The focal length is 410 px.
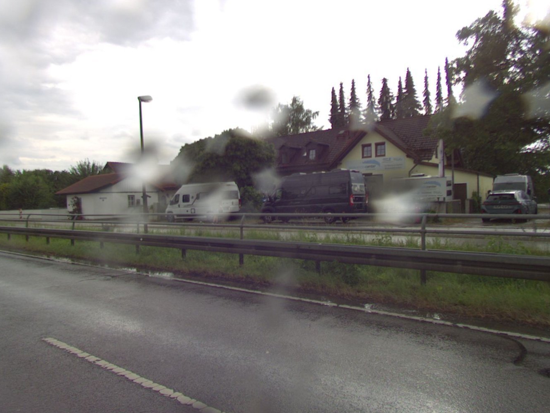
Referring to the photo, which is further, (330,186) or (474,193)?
(474,193)

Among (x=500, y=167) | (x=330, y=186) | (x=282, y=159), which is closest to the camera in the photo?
(x=330, y=186)

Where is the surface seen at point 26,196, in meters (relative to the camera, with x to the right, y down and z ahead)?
(-27.70, -1.13, 44.39)

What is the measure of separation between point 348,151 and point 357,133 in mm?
4393

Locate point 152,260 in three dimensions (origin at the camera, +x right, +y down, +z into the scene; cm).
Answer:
(-311, 133, 1028)

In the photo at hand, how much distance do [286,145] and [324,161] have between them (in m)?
4.46

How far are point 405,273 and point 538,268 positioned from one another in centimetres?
255

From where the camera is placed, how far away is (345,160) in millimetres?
35681

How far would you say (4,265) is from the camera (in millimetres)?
10684

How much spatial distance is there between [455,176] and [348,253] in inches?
1040

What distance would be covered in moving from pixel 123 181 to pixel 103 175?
36.6ft

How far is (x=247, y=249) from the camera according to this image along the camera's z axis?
342 inches

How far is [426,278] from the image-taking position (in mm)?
7854

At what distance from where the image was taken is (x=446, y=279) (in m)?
7.64

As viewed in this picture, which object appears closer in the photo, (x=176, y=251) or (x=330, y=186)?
(x=176, y=251)

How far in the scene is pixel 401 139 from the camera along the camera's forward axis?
35.2 meters

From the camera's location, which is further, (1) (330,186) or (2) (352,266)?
(1) (330,186)

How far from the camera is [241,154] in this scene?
3111 centimetres

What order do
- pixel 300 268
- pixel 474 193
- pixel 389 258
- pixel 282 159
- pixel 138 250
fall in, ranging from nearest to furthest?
pixel 389 258
pixel 300 268
pixel 138 250
pixel 474 193
pixel 282 159

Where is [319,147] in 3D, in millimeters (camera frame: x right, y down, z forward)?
(4019, -5228, 38050)

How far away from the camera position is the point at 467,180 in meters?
30.5

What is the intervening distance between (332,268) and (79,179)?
46.9 m

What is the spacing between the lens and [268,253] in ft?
27.7
